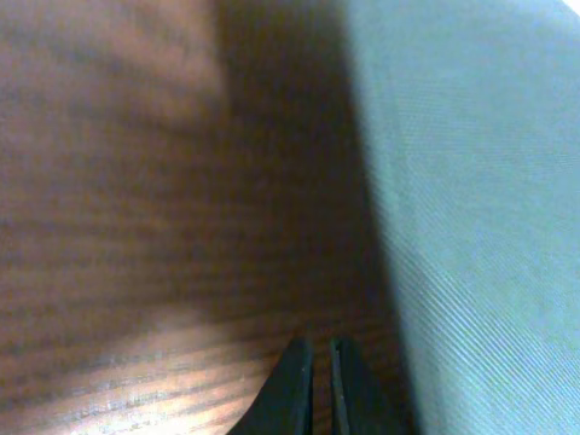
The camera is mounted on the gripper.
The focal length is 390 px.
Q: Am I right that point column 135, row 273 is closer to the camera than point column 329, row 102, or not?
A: yes
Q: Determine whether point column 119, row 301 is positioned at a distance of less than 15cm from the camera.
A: yes
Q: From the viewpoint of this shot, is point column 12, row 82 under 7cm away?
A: no
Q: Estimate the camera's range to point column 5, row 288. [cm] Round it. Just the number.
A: 9
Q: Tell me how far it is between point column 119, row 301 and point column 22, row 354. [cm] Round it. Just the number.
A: 2
